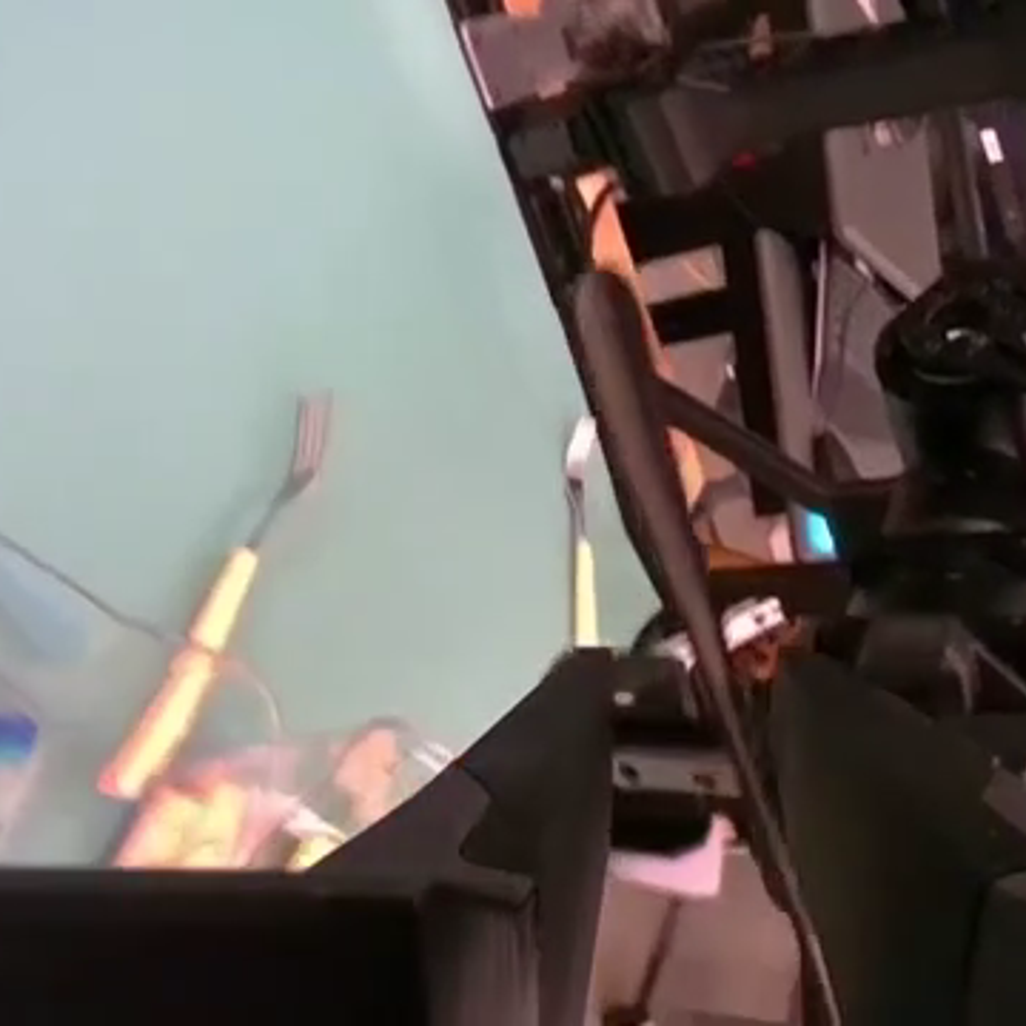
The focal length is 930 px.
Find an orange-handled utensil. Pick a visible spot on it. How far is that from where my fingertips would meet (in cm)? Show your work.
Where the fingertips would meet: at (689, 684), depth ≈ 11.0 cm
Orange-handled utensil: at (149, 750), depth ≈ 36.4 cm
Ahead = object depth − fingertip depth = 36.4 − 11.0 = 25.4 cm
Right of the fingertips ≈ -19.0 cm
Down from the fingertips ≈ 7.2 cm
Total distance = √(ahead² + right² + down²) = √(25.4² + (-19.0)² + 7.2²) = 32.5 cm
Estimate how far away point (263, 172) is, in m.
0.445
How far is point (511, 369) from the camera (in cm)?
61.9
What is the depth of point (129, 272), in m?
0.378
